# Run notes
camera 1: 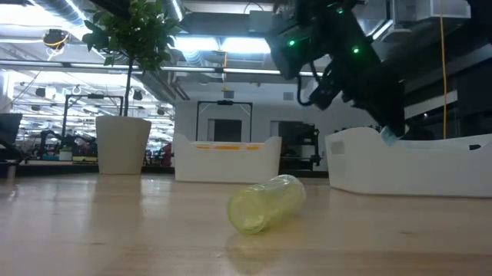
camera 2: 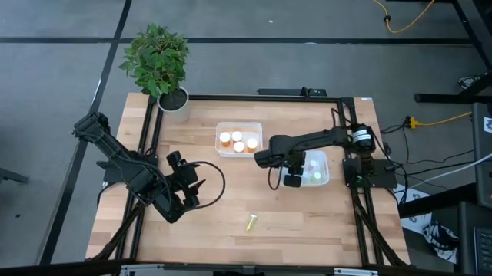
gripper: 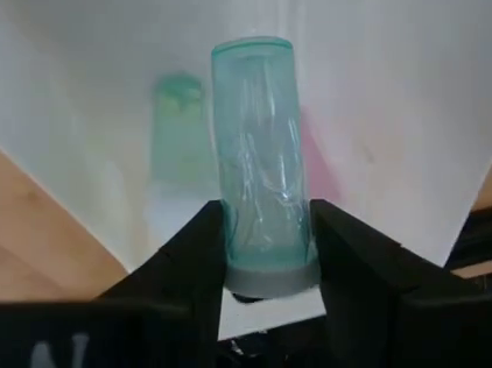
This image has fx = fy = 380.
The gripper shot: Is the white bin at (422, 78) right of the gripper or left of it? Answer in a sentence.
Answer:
Relative to the end effector, the white bin at (422, 78) falls on the right.
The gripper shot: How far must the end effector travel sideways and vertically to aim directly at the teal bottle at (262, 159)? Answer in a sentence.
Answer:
The end effector points straight at the teal bottle at (262, 159) after shifting 0.1 in left and 0.8 in up.
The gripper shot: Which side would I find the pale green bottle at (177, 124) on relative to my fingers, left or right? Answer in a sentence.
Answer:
The side of the gripper that the pale green bottle at (177, 124) is on is the left.
